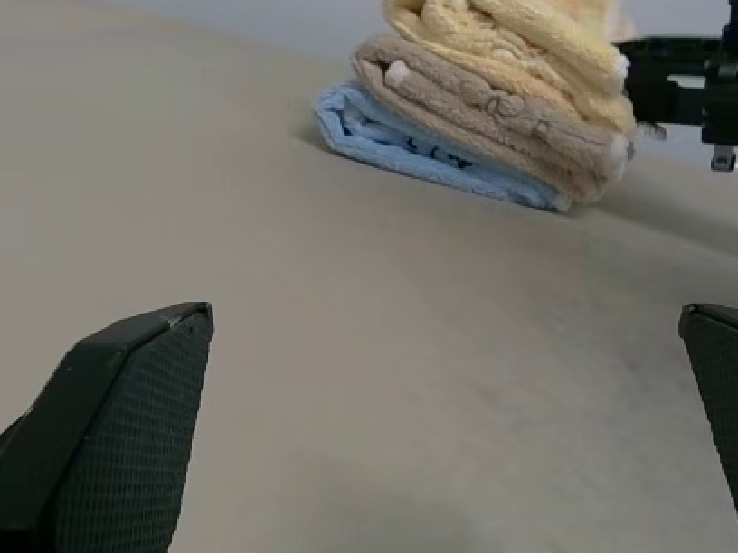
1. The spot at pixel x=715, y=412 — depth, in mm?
about 96 mm
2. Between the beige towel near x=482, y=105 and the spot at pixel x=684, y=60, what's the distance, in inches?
about 4.5 in
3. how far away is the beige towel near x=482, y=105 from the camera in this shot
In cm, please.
about 36.1 cm
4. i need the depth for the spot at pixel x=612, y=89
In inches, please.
about 13.8 in
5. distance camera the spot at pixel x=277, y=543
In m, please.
about 0.145 m
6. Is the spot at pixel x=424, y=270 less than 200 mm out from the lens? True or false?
false
